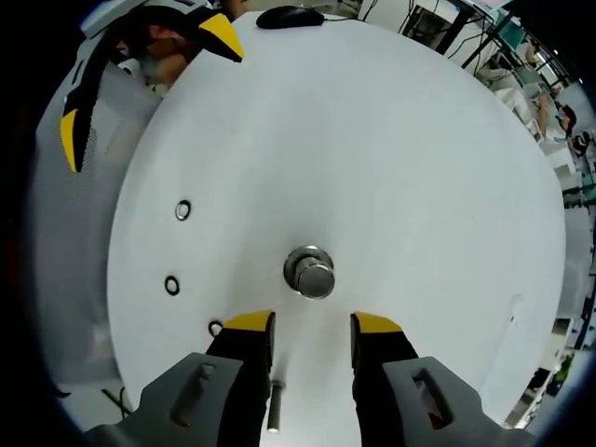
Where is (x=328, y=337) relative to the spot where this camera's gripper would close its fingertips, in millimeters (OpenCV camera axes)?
(15, 30, 21)

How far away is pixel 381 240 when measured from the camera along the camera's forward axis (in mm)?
158

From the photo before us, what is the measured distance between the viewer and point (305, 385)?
0.14m

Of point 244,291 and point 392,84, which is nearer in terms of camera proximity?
point 244,291

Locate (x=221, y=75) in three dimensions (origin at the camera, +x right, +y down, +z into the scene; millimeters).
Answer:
(-103, -186, 172)

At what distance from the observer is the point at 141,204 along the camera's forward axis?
152 millimetres

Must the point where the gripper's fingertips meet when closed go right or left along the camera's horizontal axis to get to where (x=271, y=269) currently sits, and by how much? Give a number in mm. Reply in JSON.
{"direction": "left", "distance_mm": 30}

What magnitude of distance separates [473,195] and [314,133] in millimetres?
197

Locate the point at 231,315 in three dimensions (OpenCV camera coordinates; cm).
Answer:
(-6.1, 7.3, 14.6)

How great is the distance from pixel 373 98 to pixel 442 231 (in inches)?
6.26

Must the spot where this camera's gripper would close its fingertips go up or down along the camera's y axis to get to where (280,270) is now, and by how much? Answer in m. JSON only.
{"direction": "up", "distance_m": 0.029}

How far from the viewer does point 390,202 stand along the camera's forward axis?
0.530 ft

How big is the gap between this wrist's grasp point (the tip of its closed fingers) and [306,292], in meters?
0.05

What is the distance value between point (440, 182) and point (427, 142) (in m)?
0.05

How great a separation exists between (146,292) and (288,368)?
155 mm

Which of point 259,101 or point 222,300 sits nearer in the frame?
point 222,300

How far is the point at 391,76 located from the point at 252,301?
299mm

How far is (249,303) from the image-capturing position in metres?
0.15

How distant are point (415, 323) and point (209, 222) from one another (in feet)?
0.69

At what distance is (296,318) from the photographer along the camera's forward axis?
0.15 metres

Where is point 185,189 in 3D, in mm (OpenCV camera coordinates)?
(-109, -35, 155)

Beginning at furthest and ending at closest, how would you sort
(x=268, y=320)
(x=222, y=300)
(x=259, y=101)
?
(x=259, y=101) > (x=222, y=300) > (x=268, y=320)

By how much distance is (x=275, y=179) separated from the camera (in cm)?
15.9

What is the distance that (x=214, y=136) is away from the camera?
16.2 cm

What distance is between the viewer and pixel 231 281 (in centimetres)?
14.9

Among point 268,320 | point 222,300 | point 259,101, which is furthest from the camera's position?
point 259,101
